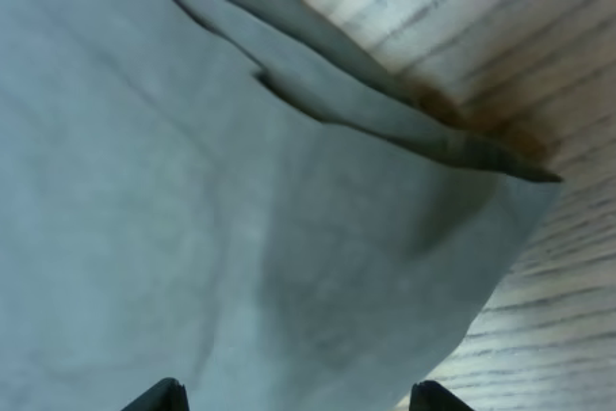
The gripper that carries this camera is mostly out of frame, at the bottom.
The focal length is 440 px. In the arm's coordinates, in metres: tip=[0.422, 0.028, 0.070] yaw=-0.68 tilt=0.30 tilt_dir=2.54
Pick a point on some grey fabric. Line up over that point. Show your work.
Grey fabric: pixel (136, 229)
Going straight down, the gripper lands at: (357, 257)
Offset right in the image ≈ -0.087 m
Offset up in the image ≈ 0.002 m
Image right, in the arm's axes = (cos(yaw), sin(yaw)) = (cos(-0.68), sin(-0.68)) = (0.778, -0.629)
Image up, in the arm's axes = (-sin(yaw), cos(yaw)) = (0.629, 0.778)
Move = offset right * image right + offset up * image up = -0.087 * (0.778, -0.629) + 0.002 * (0.629, 0.778) = (-0.066, 0.056) m
Goal = tip + move = (0.422, 0.028) + (-0.066, 0.056) = (0.356, 0.084) m
Distance to move = sqrt((-0.066)^2 + 0.056^2) = 0.087 m
Already lined up (within 0.02 m)? 0.087 >= 0.02, so no
